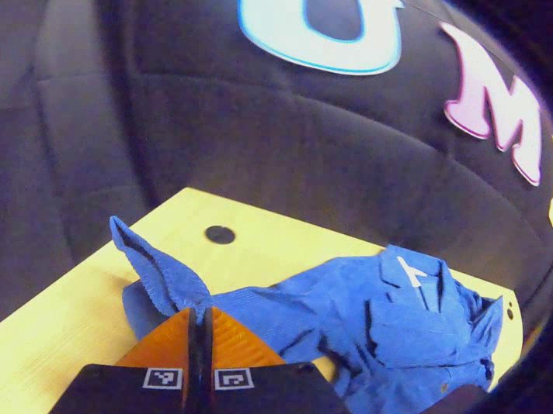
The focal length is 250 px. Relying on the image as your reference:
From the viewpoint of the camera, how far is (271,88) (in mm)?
394

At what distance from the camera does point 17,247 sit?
32.4 cm

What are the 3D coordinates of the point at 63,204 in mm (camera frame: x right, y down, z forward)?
(-484, -16, 418)

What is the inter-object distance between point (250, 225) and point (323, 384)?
407mm

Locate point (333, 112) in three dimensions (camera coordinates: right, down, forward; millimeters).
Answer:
(110, -184, 400)

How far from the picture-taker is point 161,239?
374 mm

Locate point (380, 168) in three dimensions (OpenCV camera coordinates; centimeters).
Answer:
(20.2, -8.1, 43.8)

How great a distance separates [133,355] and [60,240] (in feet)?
1.918

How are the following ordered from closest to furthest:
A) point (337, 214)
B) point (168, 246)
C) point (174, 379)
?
point (174, 379), point (168, 246), point (337, 214)

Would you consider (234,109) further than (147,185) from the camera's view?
No

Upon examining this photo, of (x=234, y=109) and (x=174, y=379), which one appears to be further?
(x=234, y=109)

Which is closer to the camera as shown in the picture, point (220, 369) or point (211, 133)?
point (220, 369)

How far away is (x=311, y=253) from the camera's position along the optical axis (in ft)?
1.467

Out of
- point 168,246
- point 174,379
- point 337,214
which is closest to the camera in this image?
point 174,379

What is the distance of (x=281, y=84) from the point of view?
38.6 centimetres

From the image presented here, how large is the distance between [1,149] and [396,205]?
82.2 cm

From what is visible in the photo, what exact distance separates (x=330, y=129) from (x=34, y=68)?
62.2 centimetres

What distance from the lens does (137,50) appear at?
35.9 cm

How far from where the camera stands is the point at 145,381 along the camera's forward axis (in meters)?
0.053

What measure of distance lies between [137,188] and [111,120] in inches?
8.15

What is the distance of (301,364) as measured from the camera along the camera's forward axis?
0.248 feet

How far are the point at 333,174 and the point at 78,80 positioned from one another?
0.578m

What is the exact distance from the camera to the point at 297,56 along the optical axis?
1.159 ft
